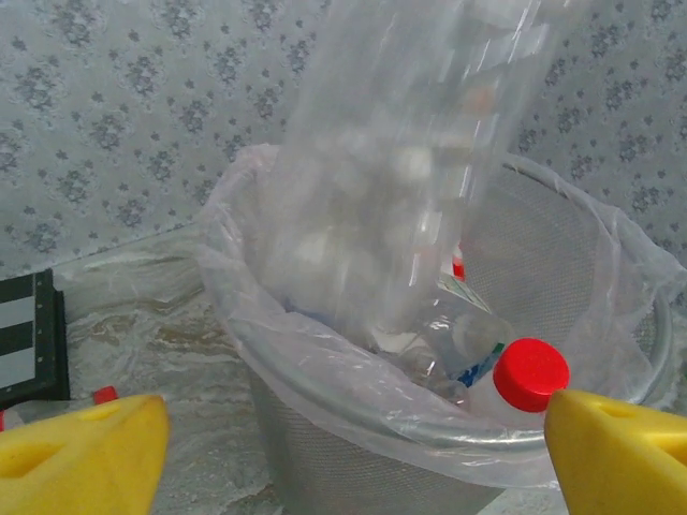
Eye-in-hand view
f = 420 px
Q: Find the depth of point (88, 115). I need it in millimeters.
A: 519 mm.
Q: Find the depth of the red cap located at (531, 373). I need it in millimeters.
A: 186 mm.
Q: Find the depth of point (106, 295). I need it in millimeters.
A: 550 mm.
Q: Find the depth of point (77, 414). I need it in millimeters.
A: 80 mm.
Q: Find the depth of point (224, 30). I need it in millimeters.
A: 560 mm.
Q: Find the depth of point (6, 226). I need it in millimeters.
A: 535 mm.
